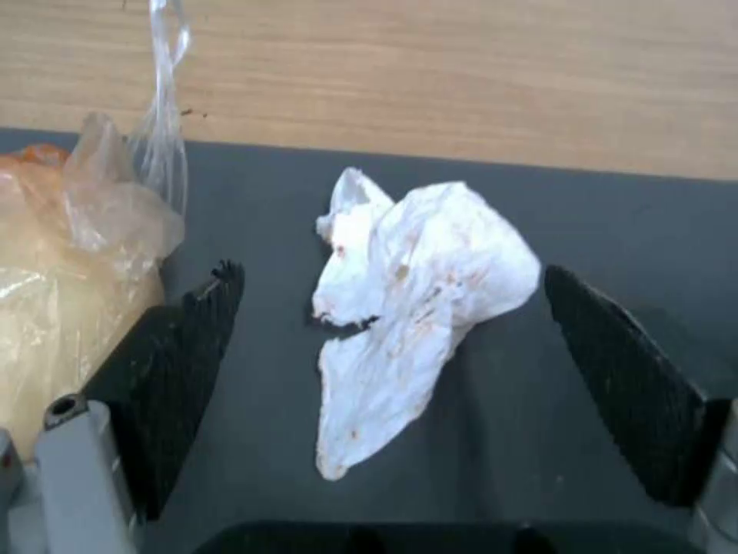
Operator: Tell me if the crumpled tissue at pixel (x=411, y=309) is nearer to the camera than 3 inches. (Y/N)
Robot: N
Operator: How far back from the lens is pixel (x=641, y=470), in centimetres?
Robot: Maybe 8.6 centimetres.
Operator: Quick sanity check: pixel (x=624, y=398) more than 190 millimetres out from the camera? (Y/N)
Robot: N
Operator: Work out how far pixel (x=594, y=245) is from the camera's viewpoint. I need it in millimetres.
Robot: Depth: 200 millimetres.
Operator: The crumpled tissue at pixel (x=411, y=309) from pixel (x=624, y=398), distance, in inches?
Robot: Straight line: 2.8 inches.
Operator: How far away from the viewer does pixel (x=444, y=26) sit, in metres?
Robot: The depth is 0.295 metres.
